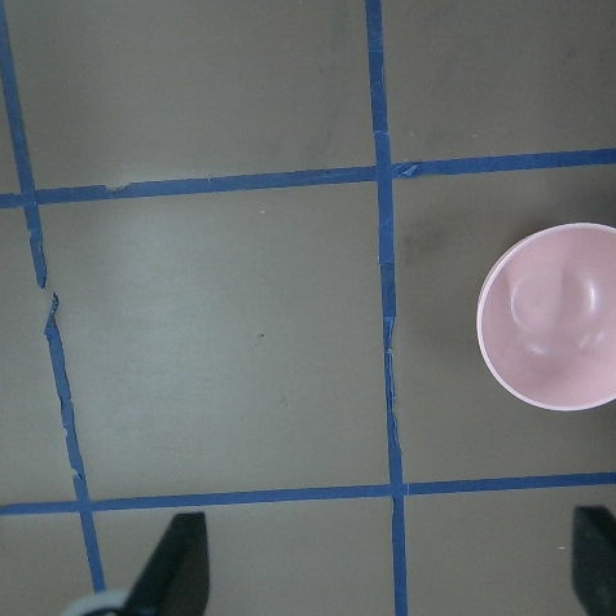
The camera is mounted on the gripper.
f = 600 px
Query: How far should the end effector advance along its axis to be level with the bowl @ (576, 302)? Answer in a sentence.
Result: To be level with the bowl @ (576, 302), the gripper must still advance 261 mm.
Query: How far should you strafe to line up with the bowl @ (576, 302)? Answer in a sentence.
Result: The lateral move that lines the hand up with the bowl @ (576, 302) is 148 mm right.
